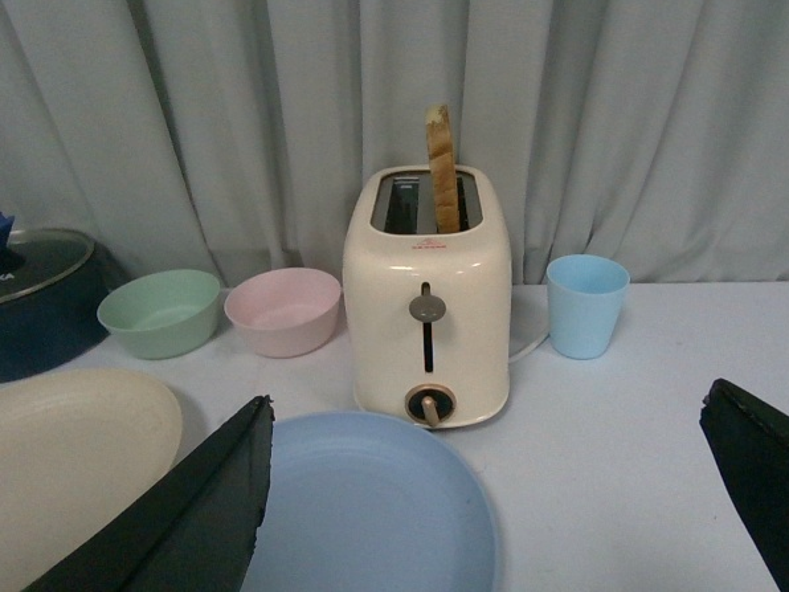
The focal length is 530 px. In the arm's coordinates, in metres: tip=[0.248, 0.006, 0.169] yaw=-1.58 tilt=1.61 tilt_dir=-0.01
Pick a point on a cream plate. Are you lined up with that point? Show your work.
Cream plate: pixel (89, 436)
Going straight down, the gripper lands: below the image
Error right in the image ~ -0.292 m
Error up in the image ~ 0.243 m
Image right, in the arm's axes = (cos(yaw), sin(yaw)) = (cos(-1.58), sin(-1.58)) = (-0.009, -1.000)
Image up, in the arm's axes = (-sin(yaw), cos(yaw)) = (1.000, -0.009)
Move = error right * image right + error up * image up = -0.292 * (-0.009, -1.000) + 0.243 * (1.000, -0.009) = (0.246, 0.290) m
New position = tip + move = (0.248, 0.006) + (0.246, 0.290) = (0.494, 0.296) m
Distance to move = sqrt(0.246**2 + 0.290**2) = 0.380 m
Lined up (within 0.02 m)? 0.380 >= 0.02, so no
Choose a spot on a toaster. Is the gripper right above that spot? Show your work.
Toaster: pixel (428, 294)
Going straight down, the gripper lands: below the image
Error right in the image ~ -0.008 m
Error up in the image ~ 0.233 m
Image right, in the arm's axes = (cos(yaw), sin(yaw)) = (cos(-1.58), sin(-1.58)) = (-0.009, -1.000)
Image up, in the arm's axes = (-sin(yaw), cos(yaw)) = (1.000, -0.009)
Move = error right * image right + error up * image up = -0.008 * (-0.009, -1.000) + 0.233 * (1.000, -0.009) = (0.233, 0.006) m
New position = tip + move = (0.248, 0.006) + (0.233, 0.006) = (0.481, 0.012) m
Distance to move = sqrt(0.233**2 + 0.006**2) = 0.233 m
Lined up (within 0.02 m)? 0.233 >= 0.02, so no
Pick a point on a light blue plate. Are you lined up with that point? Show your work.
Light blue plate: pixel (377, 506)
Going straight down, the gripper lands: below the image
Error right in the image ~ -0.049 m
Error up in the image ~ 0.177 m
Image right, in the arm's axes = (cos(yaw), sin(yaw)) = (cos(-1.58), sin(-1.58)) = (-0.009, -1.000)
Image up, in the arm's axes = (-sin(yaw), cos(yaw)) = (1.000, -0.009)
Move = error right * image right + error up * image up = -0.049 * (-0.009, -1.000) + 0.177 * (1.000, -0.009) = (0.177, 0.047) m
New position = tip + move = (0.248, 0.006) + (0.177, 0.047) = (0.425, 0.053) m
Distance to move = sqrt(0.177**2 + 0.047**2) = 0.183 m
Lined up (within 0.02 m)? 0.183 >= 0.02, so no
